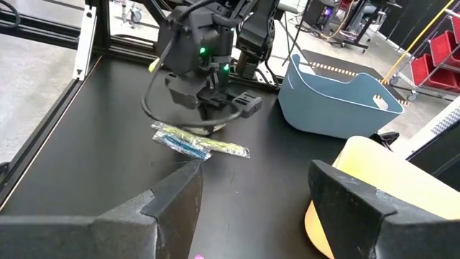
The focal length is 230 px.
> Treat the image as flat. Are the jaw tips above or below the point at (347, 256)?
above
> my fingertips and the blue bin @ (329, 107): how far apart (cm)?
44.4 cm
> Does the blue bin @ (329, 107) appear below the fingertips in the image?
no
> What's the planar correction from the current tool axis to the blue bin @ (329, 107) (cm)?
right 19.4 cm; down 7.3 cm
